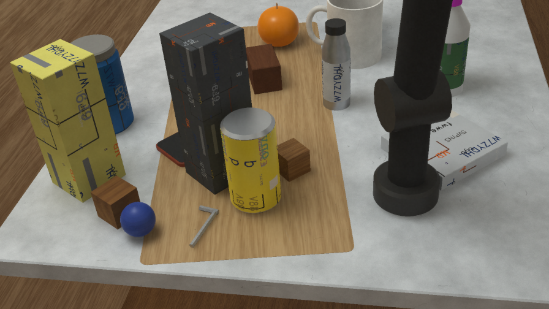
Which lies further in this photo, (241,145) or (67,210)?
(67,210)

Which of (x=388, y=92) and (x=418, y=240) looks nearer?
(x=388, y=92)

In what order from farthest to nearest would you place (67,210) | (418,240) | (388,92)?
(67,210) → (418,240) → (388,92)

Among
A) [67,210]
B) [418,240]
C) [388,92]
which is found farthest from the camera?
[67,210]

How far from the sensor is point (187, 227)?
2.671ft

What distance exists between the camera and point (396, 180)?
79.3 cm

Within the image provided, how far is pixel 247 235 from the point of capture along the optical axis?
0.794m

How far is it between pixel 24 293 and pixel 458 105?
92.9cm

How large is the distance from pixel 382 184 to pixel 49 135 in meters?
0.423

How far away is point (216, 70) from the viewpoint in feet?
2.520

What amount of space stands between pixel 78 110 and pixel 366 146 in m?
0.392

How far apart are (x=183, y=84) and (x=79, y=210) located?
0.226 metres

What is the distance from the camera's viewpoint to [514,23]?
118.7 cm

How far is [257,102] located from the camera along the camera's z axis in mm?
1033

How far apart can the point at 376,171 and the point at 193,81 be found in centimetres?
25.4

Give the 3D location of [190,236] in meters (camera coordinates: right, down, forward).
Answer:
(-0.103, 0.100, 0.801)

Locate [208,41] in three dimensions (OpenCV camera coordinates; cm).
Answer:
(-7.6, -13.0, 74.7)

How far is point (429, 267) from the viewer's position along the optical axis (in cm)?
73.5

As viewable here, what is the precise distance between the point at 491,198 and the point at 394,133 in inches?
6.53

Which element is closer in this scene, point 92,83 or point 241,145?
point 241,145

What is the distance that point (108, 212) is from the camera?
81.1cm

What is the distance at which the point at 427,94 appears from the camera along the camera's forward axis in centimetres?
71.0

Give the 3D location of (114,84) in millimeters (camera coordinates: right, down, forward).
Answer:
(-232, -101, 942)
